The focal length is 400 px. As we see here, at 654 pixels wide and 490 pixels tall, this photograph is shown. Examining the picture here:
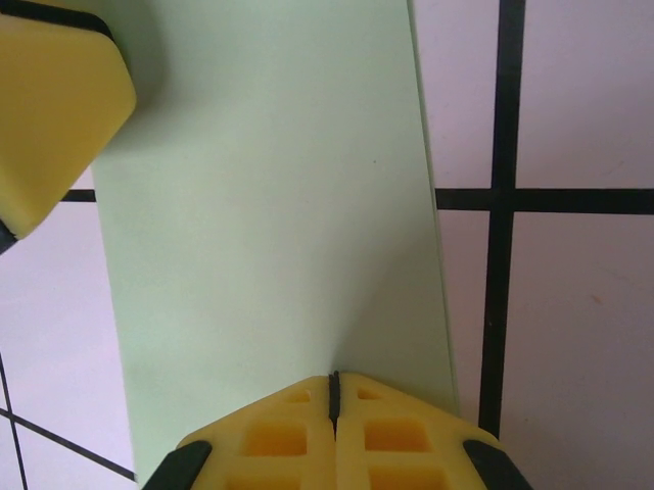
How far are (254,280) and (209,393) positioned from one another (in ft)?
0.134

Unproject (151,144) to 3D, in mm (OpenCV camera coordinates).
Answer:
(-47, -28, 107)

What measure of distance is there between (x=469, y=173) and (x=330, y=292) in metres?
0.039

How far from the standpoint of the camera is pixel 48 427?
0.167 metres

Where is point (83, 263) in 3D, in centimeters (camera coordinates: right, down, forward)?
(-8.0, 0.5, 13.2)

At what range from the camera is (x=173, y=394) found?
0.124 m

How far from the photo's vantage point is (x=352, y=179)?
8.3 cm

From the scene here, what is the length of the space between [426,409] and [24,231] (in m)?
0.079

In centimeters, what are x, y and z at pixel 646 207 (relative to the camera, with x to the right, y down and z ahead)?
(4.9, -0.6, 6.1)

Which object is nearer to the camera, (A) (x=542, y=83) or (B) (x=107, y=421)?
(A) (x=542, y=83)

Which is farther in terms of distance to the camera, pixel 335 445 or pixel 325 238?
pixel 325 238

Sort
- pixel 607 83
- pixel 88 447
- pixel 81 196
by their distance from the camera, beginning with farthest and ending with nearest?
pixel 88 447 > pixel 81 196 > pixel 607 83

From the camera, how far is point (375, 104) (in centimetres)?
7.7

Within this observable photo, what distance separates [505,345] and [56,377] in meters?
0.164

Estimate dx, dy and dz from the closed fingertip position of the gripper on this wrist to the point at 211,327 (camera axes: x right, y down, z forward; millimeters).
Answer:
(-34, -13, 17)

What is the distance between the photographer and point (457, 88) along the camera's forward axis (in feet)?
0.230

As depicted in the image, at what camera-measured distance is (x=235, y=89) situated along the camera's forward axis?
0.091 metres

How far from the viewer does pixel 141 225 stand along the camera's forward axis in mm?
115

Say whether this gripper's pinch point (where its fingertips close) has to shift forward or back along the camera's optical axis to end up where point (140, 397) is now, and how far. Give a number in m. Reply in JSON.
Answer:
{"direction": "forward", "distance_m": 0.039}

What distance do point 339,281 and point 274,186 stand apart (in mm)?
26

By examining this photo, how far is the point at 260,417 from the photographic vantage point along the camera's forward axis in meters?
0.071

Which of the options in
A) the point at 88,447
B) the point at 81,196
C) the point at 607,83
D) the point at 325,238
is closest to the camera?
the point at 607,83

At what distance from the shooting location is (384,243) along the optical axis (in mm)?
82

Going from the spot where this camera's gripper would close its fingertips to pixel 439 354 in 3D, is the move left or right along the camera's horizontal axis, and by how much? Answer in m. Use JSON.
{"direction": "right", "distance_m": 0.021}

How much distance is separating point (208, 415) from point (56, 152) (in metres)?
0.082

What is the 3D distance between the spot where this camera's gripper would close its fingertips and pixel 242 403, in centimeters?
3.2

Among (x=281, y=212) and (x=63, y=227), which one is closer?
(x=281, y=212)
